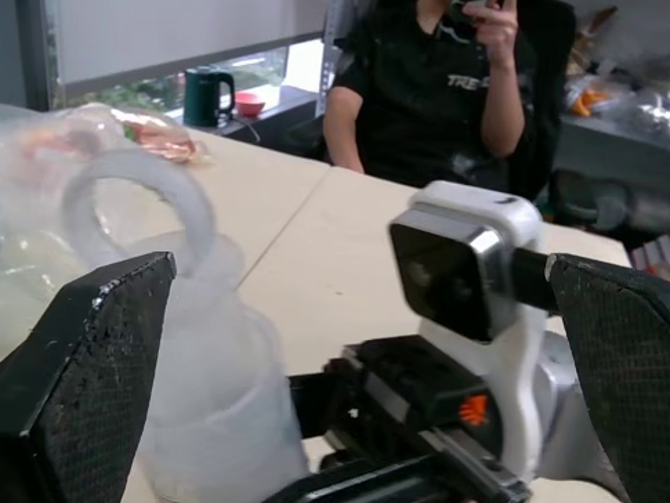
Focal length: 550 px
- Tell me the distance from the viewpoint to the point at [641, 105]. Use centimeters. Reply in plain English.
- The estimated depth of the point at [641, 105] from the camera is 138.5 centimeters.
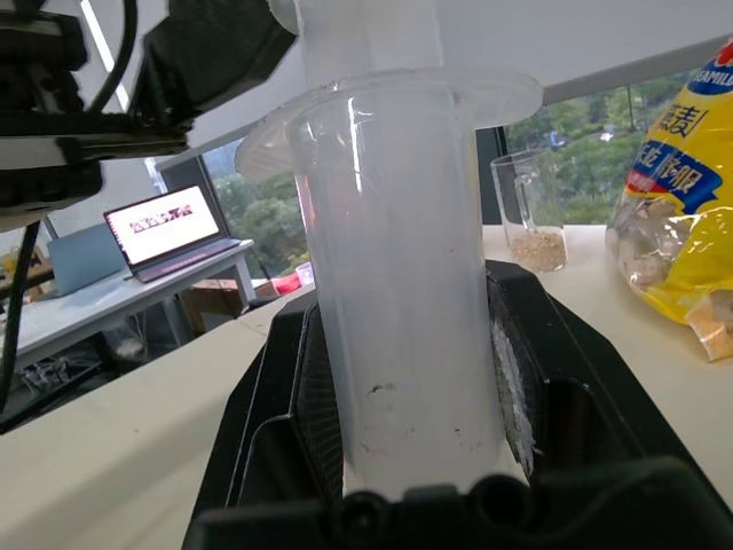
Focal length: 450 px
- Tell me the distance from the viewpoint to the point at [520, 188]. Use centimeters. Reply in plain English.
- The estimated depth of the point at [520, 188] from the camera is 41.9 centimeters.
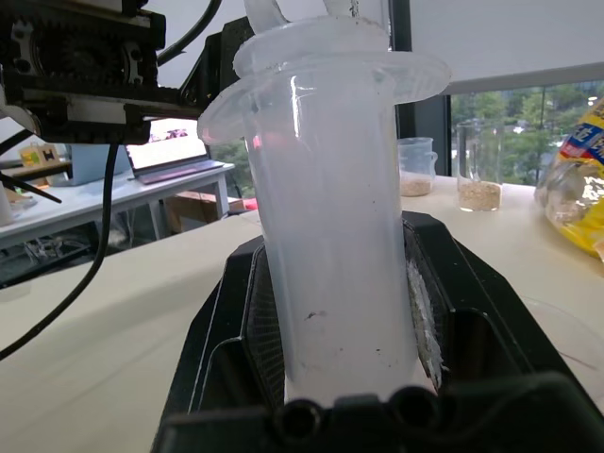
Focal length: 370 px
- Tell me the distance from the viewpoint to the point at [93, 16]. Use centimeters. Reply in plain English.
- The estimated depth of the point at [93, 16] from the camera is 13.1 centimeters.
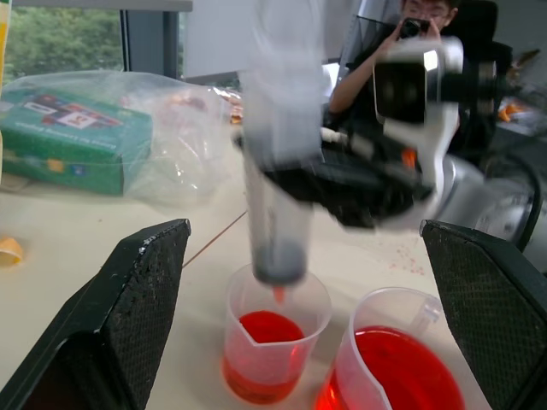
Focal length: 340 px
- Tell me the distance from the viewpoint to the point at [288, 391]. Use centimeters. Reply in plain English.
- The estimated depth of the point at [288, 391] from the camera is 25.7 centimeters.
